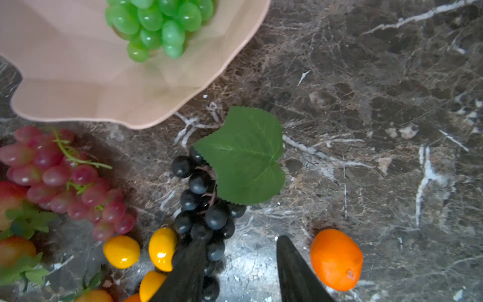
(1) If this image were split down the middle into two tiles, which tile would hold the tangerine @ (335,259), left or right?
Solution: right
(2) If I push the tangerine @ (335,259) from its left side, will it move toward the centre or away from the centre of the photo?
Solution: away from the centre
